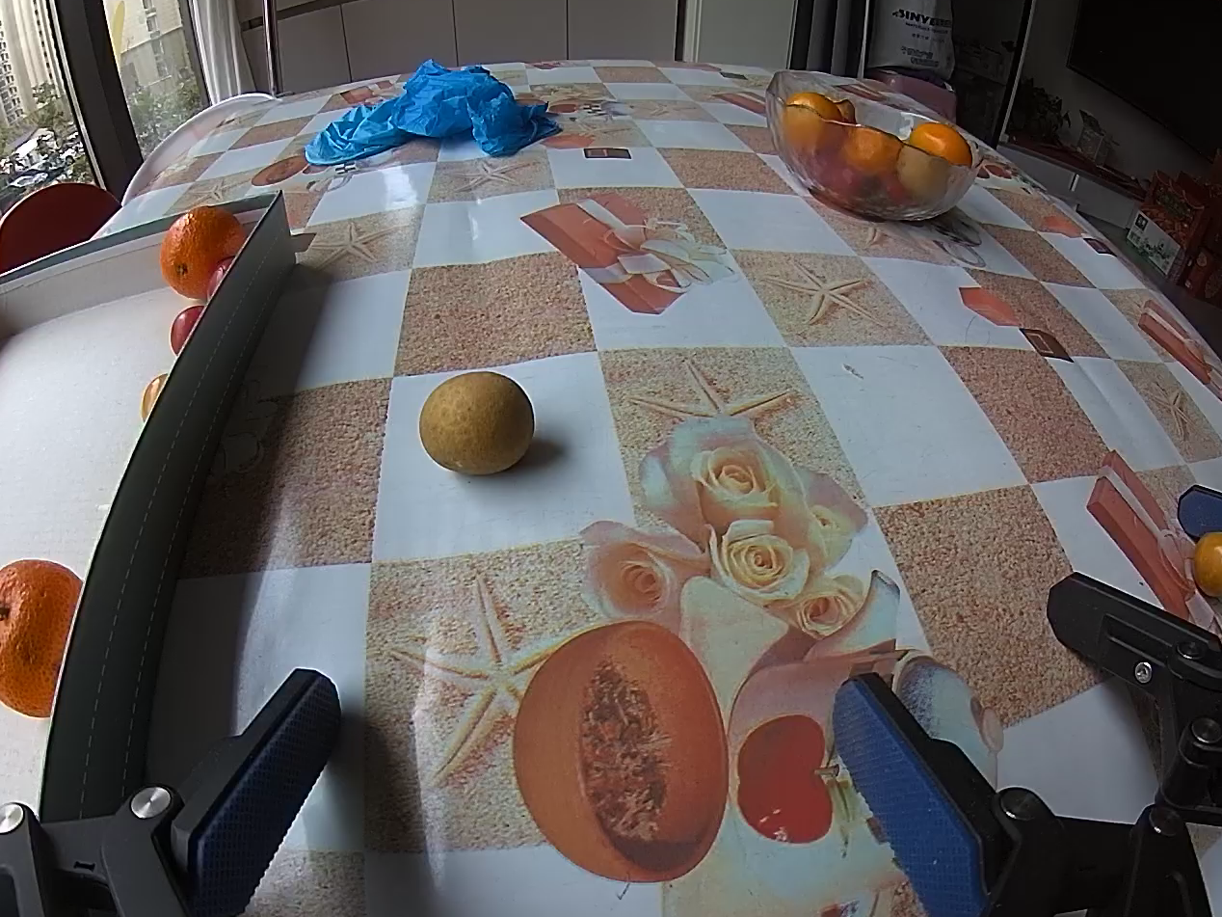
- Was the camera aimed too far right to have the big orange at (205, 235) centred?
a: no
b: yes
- b
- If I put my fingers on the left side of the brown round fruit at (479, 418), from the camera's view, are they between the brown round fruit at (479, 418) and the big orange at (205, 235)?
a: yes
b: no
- a
